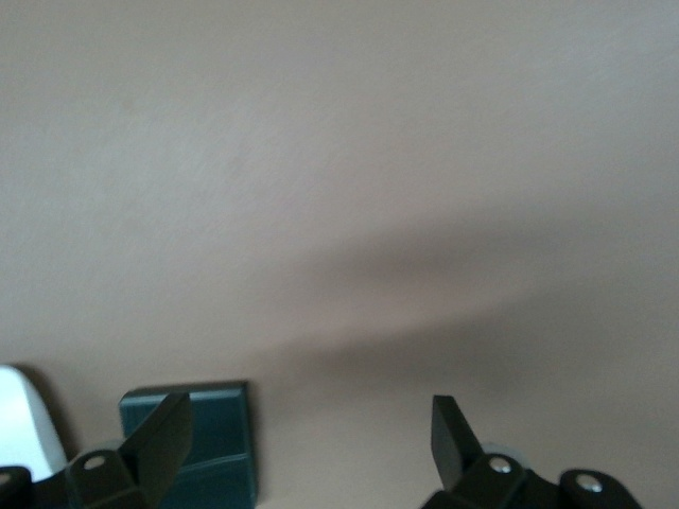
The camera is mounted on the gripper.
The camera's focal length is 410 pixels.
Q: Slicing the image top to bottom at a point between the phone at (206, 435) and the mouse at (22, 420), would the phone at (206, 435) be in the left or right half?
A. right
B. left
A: A. right
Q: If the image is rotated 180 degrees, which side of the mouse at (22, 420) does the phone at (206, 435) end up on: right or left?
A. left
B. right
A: A. left
